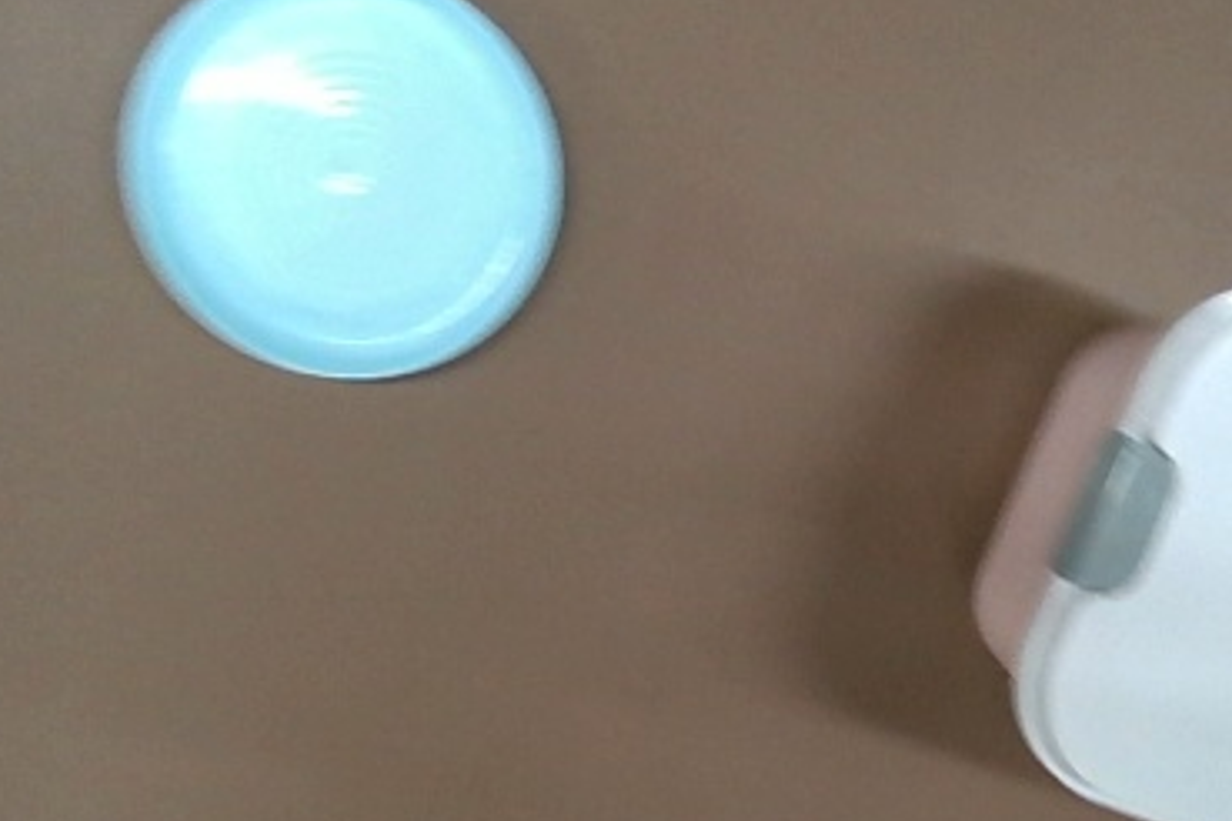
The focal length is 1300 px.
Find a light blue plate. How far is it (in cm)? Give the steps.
Pixel: (335, 135)
Edges: (121, 168), (562, 168)
Apparent size = 562 - 121 = 441 px
Physical size: about 19.4 cm
Depth = focal length * physical size / apparent size = 1300 * 19.4 / 441 = 57.2 cm
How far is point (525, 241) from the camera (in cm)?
61.1
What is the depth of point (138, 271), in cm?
59.4
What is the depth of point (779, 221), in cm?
64.6
